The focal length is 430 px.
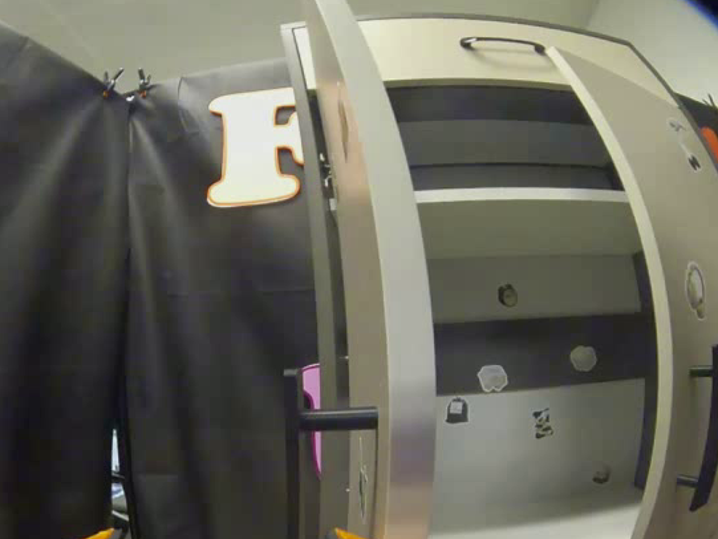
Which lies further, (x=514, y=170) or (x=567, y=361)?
(x=514, y=170)

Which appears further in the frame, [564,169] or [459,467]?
[564,169]

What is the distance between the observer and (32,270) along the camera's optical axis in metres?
0.473

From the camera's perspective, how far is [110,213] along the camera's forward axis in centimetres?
70.3

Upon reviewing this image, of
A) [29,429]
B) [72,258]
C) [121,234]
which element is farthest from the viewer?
[121,234]

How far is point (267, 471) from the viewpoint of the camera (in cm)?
66.1

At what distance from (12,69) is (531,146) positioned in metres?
0.822

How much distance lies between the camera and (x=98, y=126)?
2.286 feet

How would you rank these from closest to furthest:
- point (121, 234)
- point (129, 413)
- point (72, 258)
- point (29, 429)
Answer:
point (29, 429)
point (72, 258)
point (129, 413)
point (121, 234)

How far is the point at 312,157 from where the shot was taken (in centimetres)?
40.7

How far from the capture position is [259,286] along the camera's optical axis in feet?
2.405

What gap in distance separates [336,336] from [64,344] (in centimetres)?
44.8

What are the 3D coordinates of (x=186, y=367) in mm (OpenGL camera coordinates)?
(-313, -200, -707)

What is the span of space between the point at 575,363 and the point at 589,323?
2.93 inches

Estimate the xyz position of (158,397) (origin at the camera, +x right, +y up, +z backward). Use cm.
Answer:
(-35.2, -25.6, -65.9)

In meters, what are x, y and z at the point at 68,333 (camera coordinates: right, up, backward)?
(-0.438, -0.098, -0.528)

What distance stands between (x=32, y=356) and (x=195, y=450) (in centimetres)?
37.6

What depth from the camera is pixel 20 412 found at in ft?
1.278

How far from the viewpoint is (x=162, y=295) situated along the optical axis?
73.5 cm

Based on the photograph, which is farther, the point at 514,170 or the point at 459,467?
the point at 514,170

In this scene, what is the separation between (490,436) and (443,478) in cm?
10.1

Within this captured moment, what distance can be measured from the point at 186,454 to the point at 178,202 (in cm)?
56.2

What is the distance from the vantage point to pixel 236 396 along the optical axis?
2.273 ft
